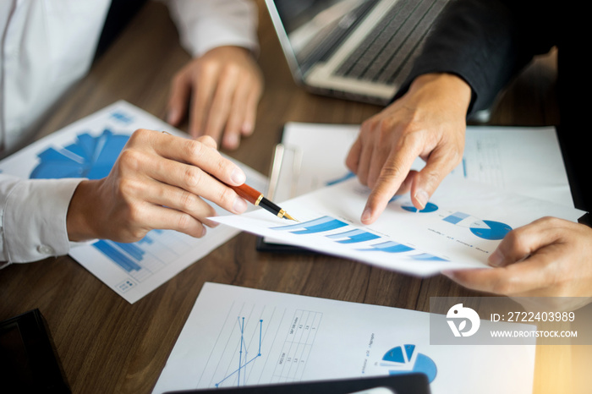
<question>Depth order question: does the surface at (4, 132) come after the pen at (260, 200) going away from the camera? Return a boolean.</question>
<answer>True</answer>
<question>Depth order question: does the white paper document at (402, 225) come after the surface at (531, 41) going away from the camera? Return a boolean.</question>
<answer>False</answer>
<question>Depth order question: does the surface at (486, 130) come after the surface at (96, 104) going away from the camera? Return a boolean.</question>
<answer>False</answer>
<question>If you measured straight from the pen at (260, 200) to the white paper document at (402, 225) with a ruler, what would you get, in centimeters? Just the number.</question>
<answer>11.5</answer>
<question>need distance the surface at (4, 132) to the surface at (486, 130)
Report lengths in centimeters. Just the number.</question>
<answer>53.2</answer>
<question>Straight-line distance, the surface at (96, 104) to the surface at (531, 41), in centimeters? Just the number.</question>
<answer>49.0</answer>
